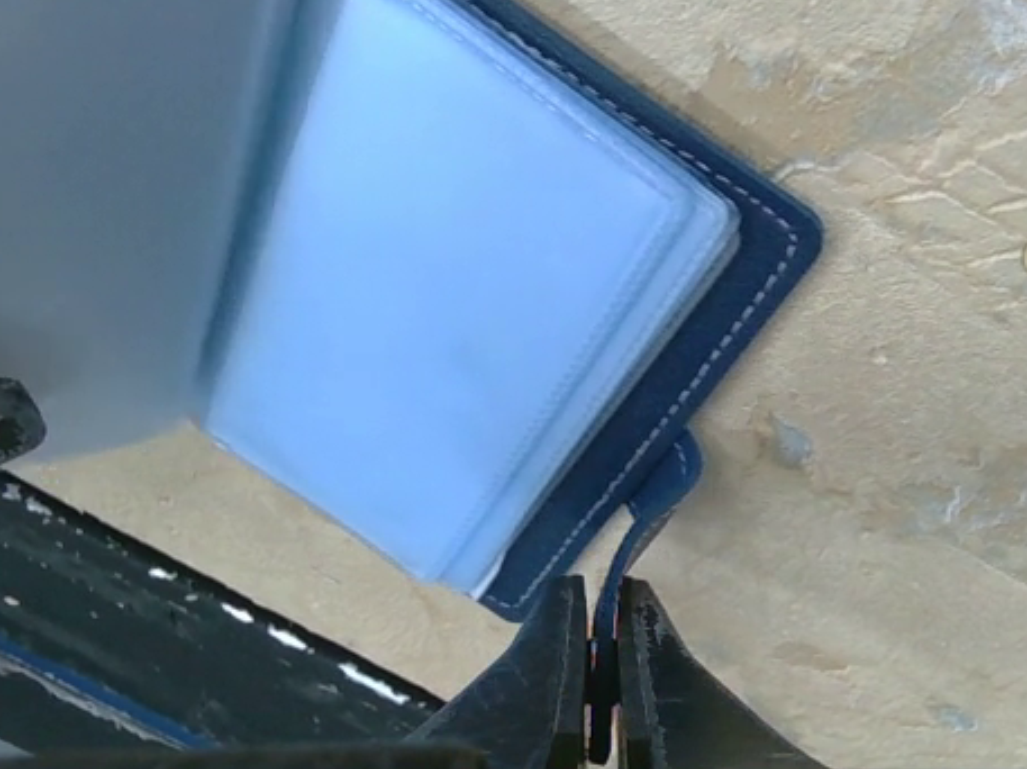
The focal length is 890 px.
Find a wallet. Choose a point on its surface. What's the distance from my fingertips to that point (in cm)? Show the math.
Where the fingertips would meet: at (605, 599), depth ~ 14.9 cm
Wallet: at (477, 270), depth ~ 13.3 cm
Forward = object depth - fingertip depth = 13.3 - 14.9 = -1.6 cm
Right of the fingertips ~ -1.9 cm
Down from the fingertips ~ -5.1 cm
Total distance = sqrt(forward**2 + right**2 + down**2) = sqrt((-1.6)**2 + (-1.9)**2 + (-5.1)**2) = 5.7 cm
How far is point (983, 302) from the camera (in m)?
0.13
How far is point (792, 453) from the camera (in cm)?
15.1
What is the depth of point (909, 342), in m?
0.13
